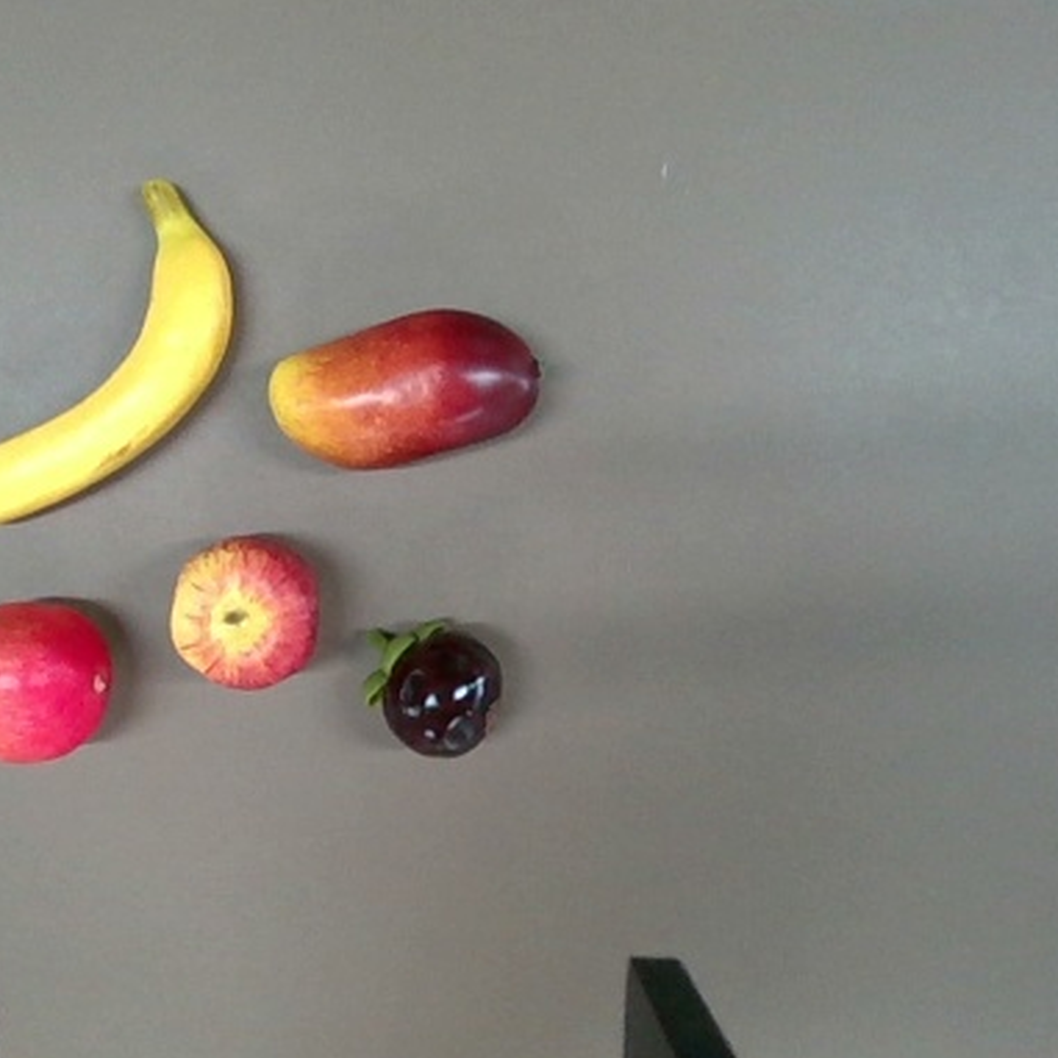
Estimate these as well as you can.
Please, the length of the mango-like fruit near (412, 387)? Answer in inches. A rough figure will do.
Around 5 inches.
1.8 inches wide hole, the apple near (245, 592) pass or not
No.
